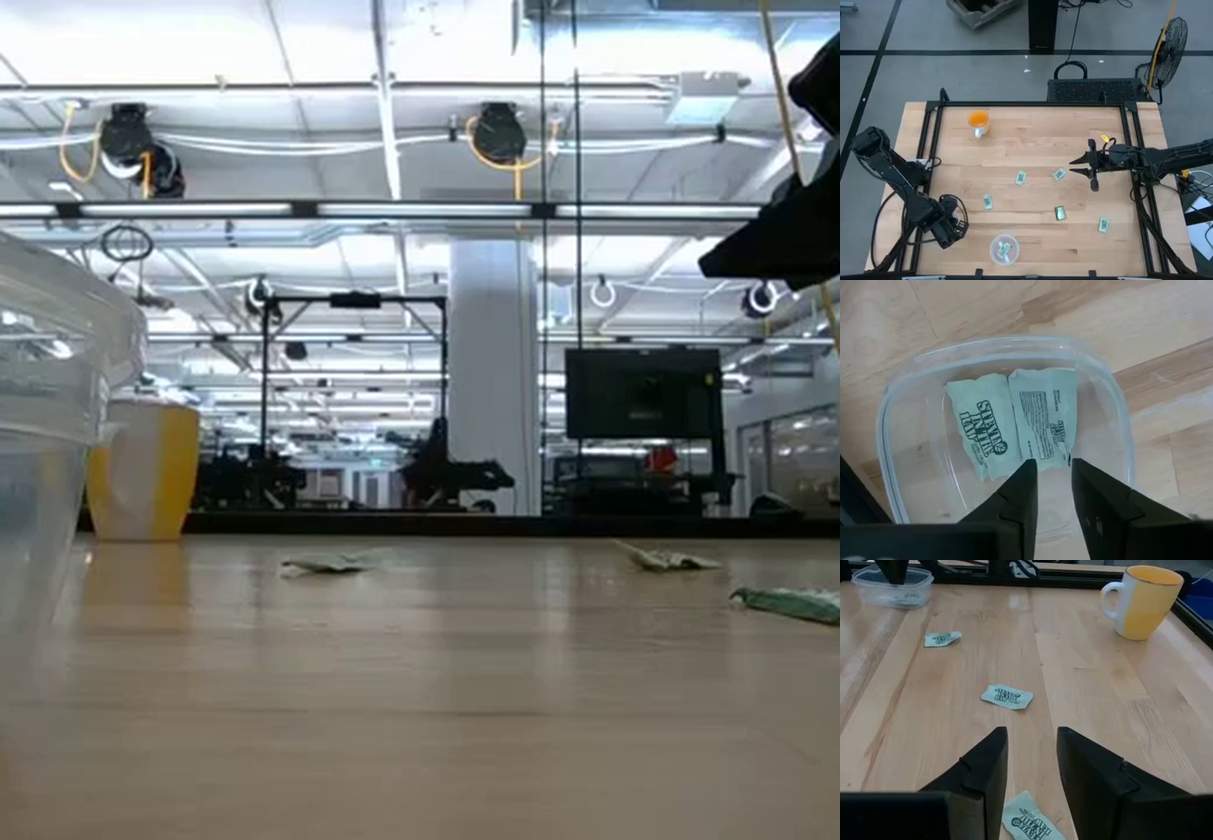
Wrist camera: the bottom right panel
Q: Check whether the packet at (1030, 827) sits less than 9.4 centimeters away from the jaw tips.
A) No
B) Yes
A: A
